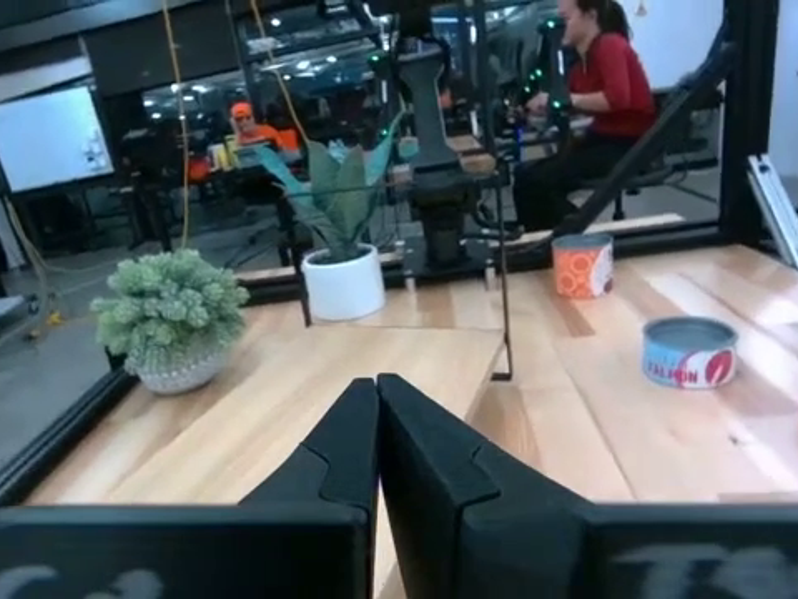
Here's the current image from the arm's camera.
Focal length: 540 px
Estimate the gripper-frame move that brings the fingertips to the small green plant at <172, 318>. 5.9 in to the left, 4.9 in down and 14.4 in forward.
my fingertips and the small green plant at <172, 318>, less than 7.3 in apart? No.
